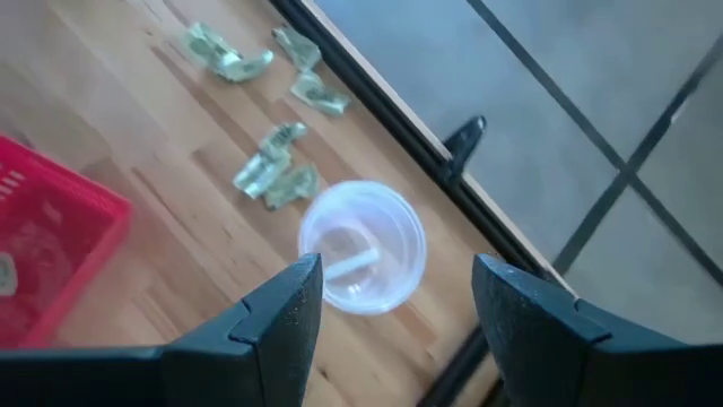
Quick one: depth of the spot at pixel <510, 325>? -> 8.4 centimeters.
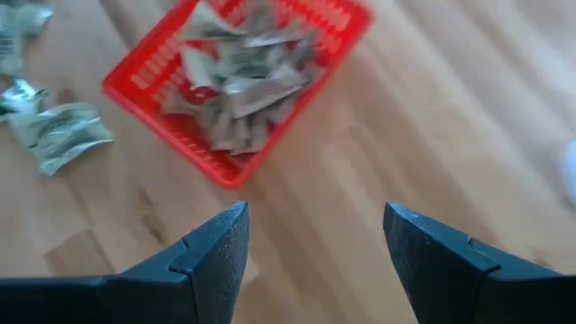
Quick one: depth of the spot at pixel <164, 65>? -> 21.5 centimeters.
